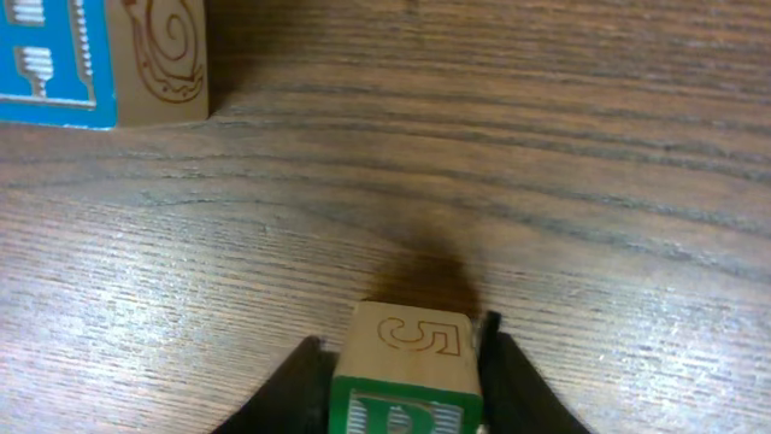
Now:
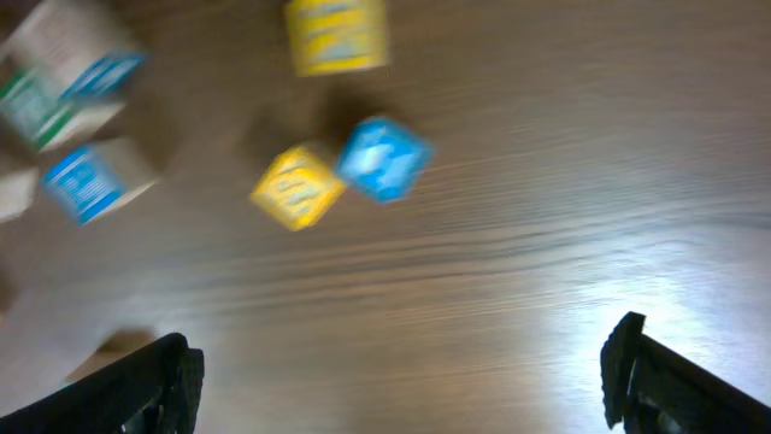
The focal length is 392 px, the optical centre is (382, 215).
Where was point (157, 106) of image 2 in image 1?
out of view
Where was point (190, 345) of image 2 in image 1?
on the gripper
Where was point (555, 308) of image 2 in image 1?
out of view
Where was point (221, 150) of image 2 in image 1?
out of view
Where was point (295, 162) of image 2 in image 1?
out of view
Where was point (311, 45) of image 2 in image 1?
out of view
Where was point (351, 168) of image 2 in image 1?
out of view
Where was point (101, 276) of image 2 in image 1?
[551, 113]
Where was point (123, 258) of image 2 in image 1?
[663, 78]
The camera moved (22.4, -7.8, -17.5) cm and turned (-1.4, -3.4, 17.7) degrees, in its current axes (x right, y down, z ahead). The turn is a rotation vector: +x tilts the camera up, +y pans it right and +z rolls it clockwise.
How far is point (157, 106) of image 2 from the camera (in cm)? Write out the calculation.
Same point in image 1: out of view, so can't triangulate
Depth by eye ≈ 22.0 cm
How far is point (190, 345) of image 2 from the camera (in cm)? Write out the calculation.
Same point in image 1: it moves with the camera, so can't triangulate
Depth by eye ≈ 8.9 cm
